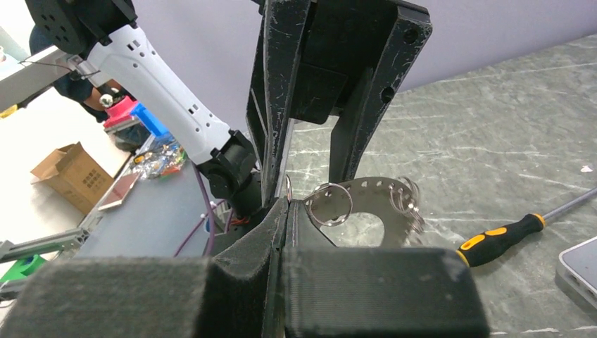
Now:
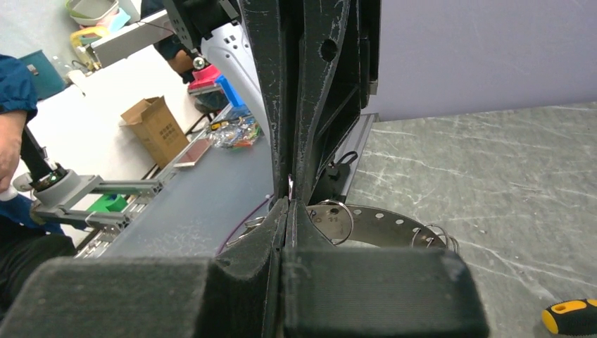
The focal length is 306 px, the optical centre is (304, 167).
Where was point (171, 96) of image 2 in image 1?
[89, 140]
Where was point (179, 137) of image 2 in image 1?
[106, 182]
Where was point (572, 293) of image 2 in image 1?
[476, 231]
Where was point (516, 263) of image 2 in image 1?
[432, 218]
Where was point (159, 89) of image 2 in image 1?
[73, 135]
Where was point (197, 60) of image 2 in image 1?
[104, 98]
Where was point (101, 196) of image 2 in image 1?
[14, 262]
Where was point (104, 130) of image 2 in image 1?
[12, 192]
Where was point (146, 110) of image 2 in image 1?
[62, 161]
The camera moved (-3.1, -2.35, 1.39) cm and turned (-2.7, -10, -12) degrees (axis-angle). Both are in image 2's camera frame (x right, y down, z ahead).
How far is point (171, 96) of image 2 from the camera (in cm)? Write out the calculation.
Match in image 1: (89, 140)
Lens distortion: small
Corrected for the turn = (89, 140) rotated by (2.7, 10, 12) degrees = (170, 94)
Disparity in y = 94 - 96 = -2 px, too small to triangulate
Depth by eye: about 299.2 cm
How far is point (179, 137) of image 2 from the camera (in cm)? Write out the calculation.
Match in image 1: (106, 182)
Lens distortion: small
Corrected for the turn = (106, 182) rotated by (2.7, 10, 12) degrees = (177, 134)
Disparity in y = 134 - 137 = -3 px, too small to triangulate
Depth by eye: about 278.3 cm
